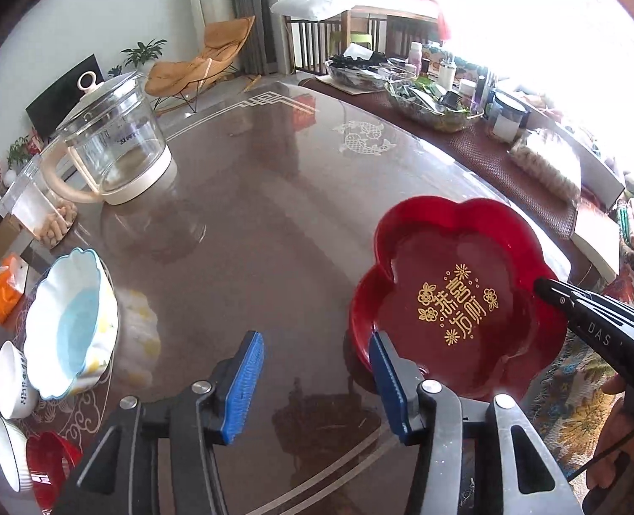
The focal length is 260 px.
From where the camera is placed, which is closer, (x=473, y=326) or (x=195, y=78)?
(x=473, y=326)

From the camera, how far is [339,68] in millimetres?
607

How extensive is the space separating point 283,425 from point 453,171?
365mm

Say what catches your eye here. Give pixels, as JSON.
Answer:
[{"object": "blue-and-white scalloped bowl", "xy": [72, 326]}, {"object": "glass kettle", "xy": [117, 149]}, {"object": "small red dish", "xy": [50, 461]}, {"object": "snack jar", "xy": [38, 209]}]

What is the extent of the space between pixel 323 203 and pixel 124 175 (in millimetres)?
315

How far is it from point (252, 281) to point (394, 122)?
0.504m

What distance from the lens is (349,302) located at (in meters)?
0.220

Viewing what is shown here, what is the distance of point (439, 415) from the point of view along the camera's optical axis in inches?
2.33

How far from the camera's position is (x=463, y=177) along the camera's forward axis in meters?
0.309

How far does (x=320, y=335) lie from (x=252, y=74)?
8.712ft

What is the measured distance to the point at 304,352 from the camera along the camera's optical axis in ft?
0.651

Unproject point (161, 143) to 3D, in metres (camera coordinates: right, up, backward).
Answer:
(-0.250, 0.187, -0.334)

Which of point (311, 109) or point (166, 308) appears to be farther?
point (311, 109)

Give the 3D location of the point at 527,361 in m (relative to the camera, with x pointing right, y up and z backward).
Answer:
(0.161, -0.076, -0.135)

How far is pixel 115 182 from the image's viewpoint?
0.305 m

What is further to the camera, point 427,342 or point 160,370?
point 160,370

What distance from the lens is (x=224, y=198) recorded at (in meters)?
0.304

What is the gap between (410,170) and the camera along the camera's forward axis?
1.033 ft
